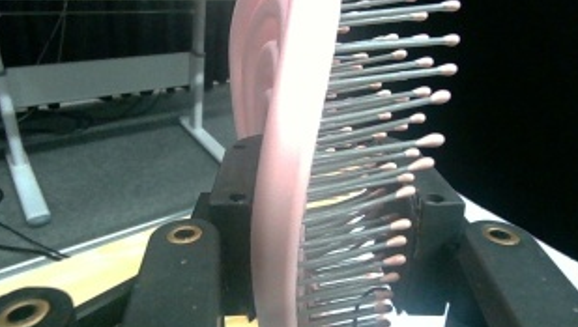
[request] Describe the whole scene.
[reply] A pink hairbrush with thin, round-tipped bristles stands upright close to the camera, between black gripper parts. Behind it are light-coloured metal legs on a grey floor, and part of a yellowish surface shows below. The right side of the background is very dark.
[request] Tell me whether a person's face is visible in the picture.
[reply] No, there is no face visible in the picture.
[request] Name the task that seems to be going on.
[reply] Gripping a hairbrush.
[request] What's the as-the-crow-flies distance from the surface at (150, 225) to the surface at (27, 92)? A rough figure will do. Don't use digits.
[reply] Two feet.
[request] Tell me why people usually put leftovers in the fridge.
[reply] The cold slows the growth of bacteria, so the food stays safe to eat for longer.
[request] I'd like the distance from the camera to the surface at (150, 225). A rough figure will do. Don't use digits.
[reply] Five feet.
